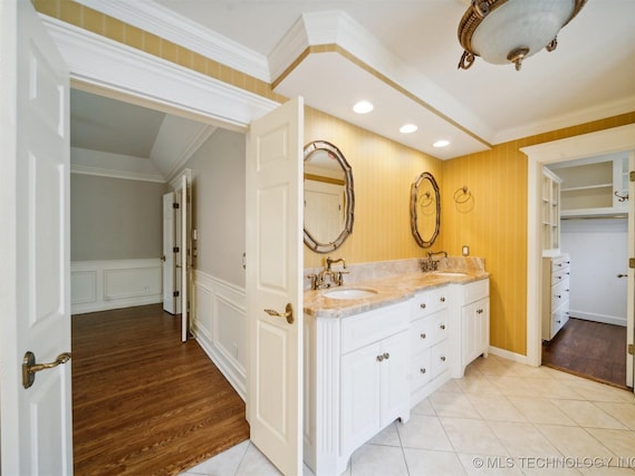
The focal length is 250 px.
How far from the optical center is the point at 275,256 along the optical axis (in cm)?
137

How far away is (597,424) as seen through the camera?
1.75 metres

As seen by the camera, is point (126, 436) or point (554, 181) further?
point (554, 181)

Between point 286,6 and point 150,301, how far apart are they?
5433mm

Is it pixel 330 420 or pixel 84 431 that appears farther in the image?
pixel 84 431

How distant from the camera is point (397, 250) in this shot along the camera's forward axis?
268cm

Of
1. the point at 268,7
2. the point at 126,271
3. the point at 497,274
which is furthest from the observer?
the point at 126,271

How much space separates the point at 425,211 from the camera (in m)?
3.00

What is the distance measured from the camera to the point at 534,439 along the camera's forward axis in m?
1.62

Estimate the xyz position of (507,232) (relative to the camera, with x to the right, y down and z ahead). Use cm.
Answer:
(205, -6, 273)

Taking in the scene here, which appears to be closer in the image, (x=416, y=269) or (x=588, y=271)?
(x=416, y=269)

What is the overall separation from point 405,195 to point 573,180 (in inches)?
132

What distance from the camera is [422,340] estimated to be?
2.00 m

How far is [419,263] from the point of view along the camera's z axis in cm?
292

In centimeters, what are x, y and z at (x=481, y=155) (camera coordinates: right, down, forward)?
(191, -96, 294)

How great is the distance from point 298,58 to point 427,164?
7.03ft

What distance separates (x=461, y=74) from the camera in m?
1.80

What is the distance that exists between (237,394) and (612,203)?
537 cm

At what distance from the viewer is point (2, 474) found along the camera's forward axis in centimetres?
64

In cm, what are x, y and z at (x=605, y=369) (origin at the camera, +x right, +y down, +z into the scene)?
(282, 129, 247)

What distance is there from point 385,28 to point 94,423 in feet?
10.4

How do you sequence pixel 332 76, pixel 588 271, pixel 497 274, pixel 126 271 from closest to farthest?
pixel 332 76
pixel 497 274
pixel 588 271
pixel 126 271

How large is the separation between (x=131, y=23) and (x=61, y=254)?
116 cm
